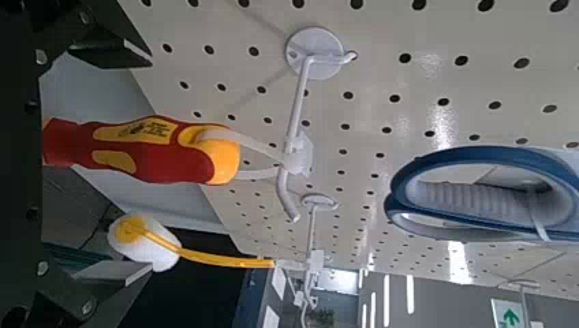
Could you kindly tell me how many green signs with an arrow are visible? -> There is one green sign with an arrow visible, near the bottom right.
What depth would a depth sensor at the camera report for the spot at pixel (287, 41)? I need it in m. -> Roughly 0.166 m from the viewpoint.
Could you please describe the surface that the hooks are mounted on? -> The hooks are mounted on a light-coloured pegboard panel covered in rows of small dark holes.
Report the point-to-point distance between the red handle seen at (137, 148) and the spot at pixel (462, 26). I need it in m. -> Somewhere around 0.160 m.
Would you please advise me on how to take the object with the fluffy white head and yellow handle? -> Please grip it by its yellow handle rather than its soft white head, and ease it gently off its hook.
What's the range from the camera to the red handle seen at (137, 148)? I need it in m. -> Maybe 0.123 m.
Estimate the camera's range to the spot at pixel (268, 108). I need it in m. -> It's roughly 0.212 m from the lens.
